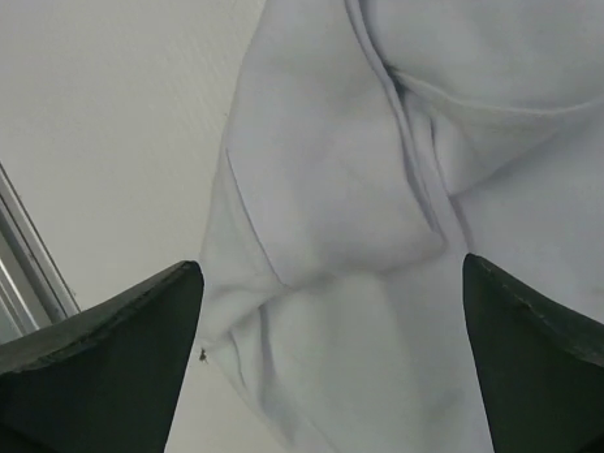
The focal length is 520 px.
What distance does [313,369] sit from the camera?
251 millimetres

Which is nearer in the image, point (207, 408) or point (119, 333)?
point (119, 333)

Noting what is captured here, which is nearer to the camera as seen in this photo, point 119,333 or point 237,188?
point 119,333

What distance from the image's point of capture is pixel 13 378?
0.239 feet

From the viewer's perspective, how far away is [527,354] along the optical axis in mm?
93

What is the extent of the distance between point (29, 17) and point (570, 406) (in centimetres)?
29.8

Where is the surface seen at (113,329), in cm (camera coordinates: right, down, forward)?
(-3.4, 1.9, 9.8)

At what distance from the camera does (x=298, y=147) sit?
0.200 m

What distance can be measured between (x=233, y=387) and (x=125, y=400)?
0.597 ft

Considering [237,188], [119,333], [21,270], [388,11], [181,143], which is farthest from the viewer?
[21,270]

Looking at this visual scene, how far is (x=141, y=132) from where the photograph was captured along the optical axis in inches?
10.14

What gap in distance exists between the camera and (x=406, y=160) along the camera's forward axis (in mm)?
194

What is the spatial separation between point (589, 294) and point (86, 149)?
248 millimetres

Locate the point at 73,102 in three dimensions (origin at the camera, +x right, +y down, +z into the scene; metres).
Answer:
(-0.117, -0.064, 0.273)

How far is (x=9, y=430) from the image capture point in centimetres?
7.1

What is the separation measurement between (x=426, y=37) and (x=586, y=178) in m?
0.076

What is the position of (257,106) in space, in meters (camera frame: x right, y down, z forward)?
(-0.017, -0.047, 0.203)

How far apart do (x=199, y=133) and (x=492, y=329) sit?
169mm

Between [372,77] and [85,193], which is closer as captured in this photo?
[372,77]

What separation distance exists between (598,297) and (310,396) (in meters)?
0.141

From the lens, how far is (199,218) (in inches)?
10.09

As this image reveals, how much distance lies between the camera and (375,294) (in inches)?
8.81

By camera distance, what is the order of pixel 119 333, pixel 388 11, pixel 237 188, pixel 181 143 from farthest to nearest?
pixel 181 143 → pixel 237 188 → pixel 388 11 → pixel 119 333
